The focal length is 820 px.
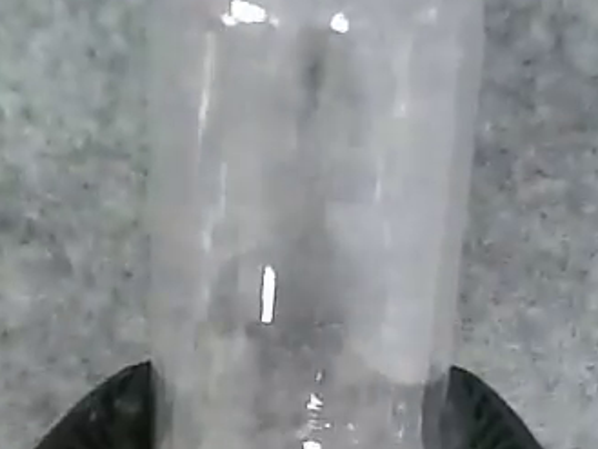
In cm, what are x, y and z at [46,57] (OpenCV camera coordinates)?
(-3.7, -2.4, 12.2)

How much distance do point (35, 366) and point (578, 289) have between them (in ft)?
0.303

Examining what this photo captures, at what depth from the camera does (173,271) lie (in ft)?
0.414

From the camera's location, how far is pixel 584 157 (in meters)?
0.136

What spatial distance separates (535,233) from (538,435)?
0.038m

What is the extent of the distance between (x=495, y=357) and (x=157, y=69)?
75 millimetres

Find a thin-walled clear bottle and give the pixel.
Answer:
[306,226]

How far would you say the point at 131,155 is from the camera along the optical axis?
126 millimetres

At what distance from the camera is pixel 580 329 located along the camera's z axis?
143 mm

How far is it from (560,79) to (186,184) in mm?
62

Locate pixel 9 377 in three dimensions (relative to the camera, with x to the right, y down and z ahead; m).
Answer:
(-0.046, 0.024, 0.132)

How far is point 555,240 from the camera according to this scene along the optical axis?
0.139m

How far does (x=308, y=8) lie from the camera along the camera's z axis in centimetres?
11.3

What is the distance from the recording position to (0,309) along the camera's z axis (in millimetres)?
129

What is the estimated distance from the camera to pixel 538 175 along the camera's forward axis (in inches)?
5.34
